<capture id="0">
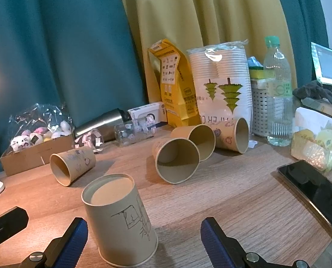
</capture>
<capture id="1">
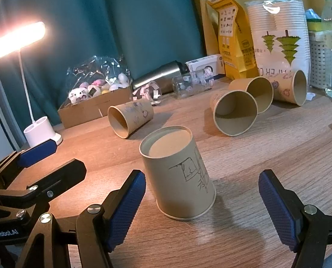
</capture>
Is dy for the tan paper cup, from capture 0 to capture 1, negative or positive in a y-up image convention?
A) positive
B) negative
A

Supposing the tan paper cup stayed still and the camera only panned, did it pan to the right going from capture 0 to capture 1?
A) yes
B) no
B

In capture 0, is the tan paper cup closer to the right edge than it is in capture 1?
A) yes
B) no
B

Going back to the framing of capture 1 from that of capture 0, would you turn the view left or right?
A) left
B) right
A

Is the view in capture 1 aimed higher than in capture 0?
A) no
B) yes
A

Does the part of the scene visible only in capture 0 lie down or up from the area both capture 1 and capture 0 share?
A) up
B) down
A

